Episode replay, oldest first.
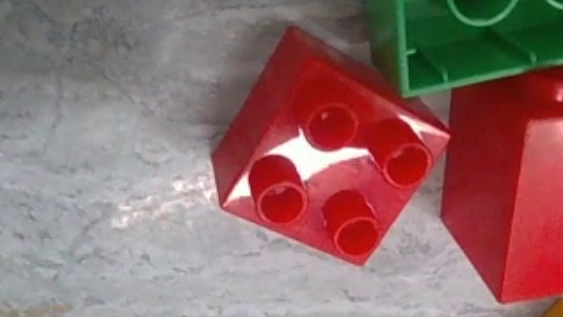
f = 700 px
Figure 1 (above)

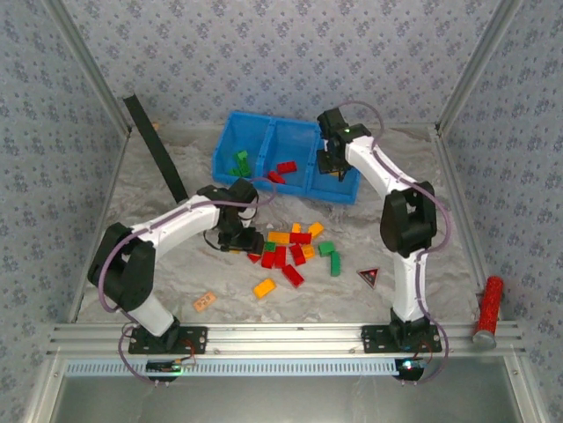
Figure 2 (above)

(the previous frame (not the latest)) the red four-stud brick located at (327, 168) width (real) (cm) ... 3.5
